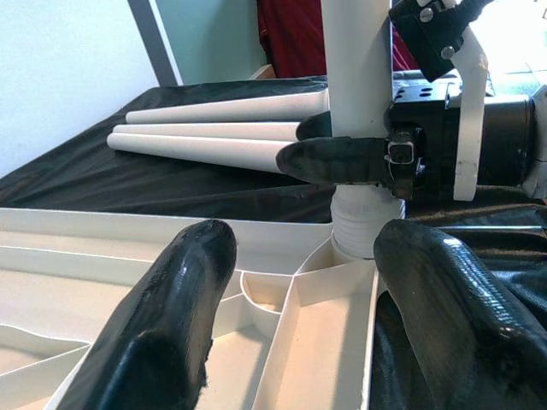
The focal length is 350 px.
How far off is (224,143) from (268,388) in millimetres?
279

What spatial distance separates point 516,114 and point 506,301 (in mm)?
134

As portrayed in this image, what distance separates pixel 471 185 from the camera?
0.168 metres

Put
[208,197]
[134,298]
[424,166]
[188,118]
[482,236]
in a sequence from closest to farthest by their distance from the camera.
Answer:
[134,298], [424,166], [482,236], [208,197], [188,118]

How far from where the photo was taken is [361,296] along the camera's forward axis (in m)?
0.217

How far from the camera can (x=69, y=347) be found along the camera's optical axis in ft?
0.715

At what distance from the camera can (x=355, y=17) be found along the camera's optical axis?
0.174 metres

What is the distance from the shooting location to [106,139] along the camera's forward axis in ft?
1.838

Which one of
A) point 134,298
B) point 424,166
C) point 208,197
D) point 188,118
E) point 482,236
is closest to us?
point 134,298

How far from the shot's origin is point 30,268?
11.80 inches

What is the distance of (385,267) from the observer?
9.6 cm

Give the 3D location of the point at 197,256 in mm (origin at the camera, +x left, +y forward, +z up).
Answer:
(18, 78, -12)

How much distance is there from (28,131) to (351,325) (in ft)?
1.790

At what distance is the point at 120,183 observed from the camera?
16.58 inches

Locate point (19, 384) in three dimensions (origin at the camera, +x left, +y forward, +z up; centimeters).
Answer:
(14.7, 20.1, -10.4)

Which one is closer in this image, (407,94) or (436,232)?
(436,232)

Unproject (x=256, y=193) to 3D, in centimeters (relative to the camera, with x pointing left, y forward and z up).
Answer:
(1.9, 33.8, 0.8)

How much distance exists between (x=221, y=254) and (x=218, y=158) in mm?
319

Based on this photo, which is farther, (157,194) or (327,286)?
(157,194)

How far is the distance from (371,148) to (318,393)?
129 mm

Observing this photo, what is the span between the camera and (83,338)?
225 millimetres

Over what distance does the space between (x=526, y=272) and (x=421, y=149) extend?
0.119m
